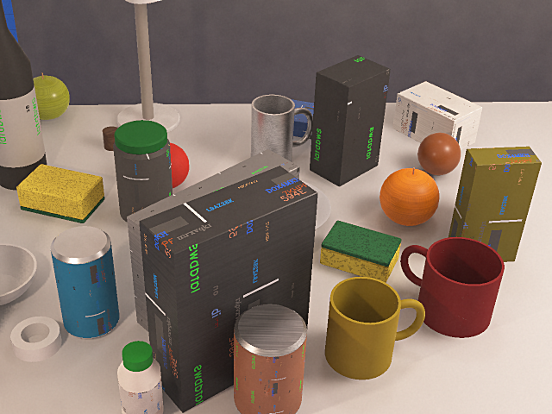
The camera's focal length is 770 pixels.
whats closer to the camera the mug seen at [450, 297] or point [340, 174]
The nearer one is the mug seen at [450, 297].
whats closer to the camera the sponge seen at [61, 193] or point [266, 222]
The nearer one is point [266, 222].
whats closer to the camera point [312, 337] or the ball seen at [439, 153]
The nearer one is point [312, 337].
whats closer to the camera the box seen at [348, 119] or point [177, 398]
The nearer one is point [177, 398].
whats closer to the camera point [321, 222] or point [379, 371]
The nearer one is point [379, 371].
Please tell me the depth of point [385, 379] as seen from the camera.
It's roughly 87.4 centimetres from the lens.
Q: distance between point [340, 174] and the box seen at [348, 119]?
It comes to 9.3 centimetres.
